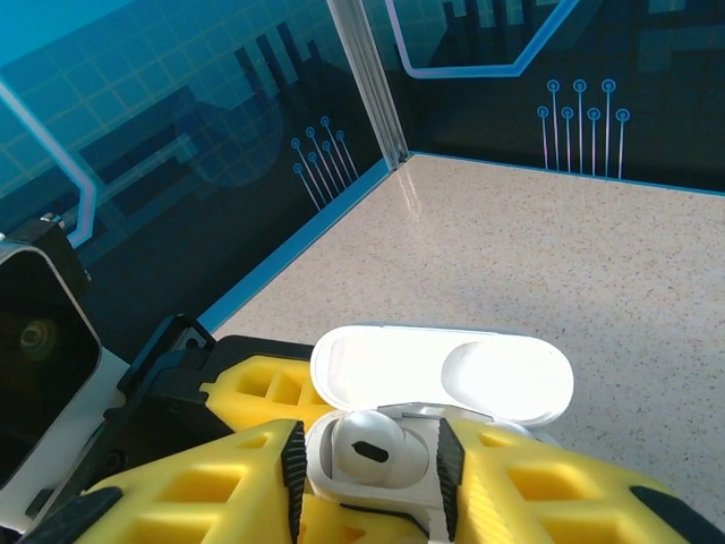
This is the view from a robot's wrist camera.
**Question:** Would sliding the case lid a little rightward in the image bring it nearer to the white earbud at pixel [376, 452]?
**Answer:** No.

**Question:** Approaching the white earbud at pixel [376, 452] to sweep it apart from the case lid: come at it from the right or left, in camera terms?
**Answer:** Right.

